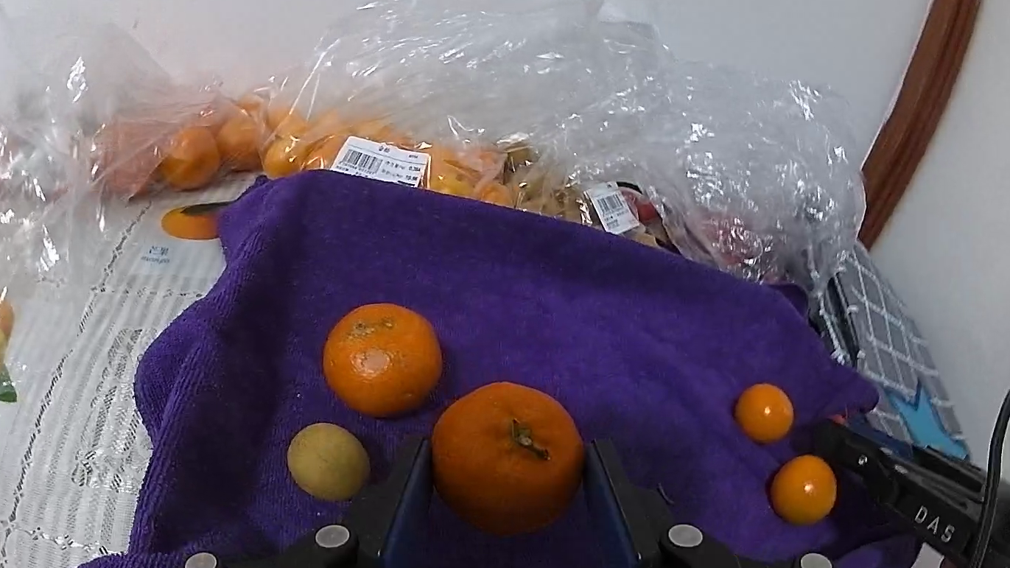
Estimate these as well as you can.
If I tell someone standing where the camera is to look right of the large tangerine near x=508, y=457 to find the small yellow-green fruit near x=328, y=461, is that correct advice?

no

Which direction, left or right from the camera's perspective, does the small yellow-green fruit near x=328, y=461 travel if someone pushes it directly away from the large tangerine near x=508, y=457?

left

